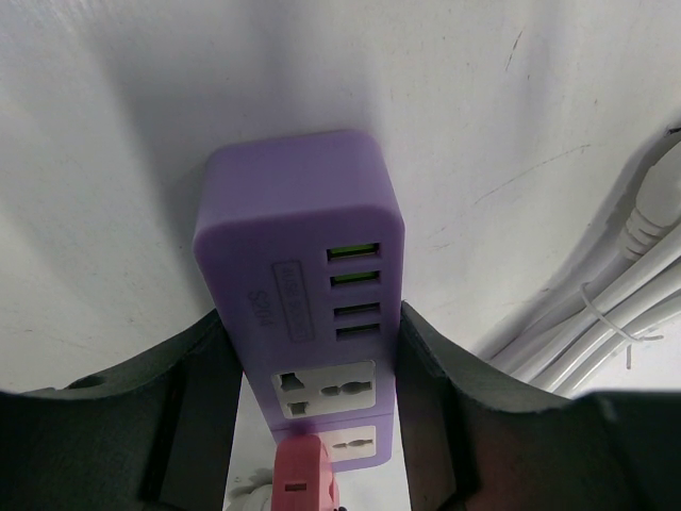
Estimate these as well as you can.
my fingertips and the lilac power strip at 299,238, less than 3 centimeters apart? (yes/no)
No.
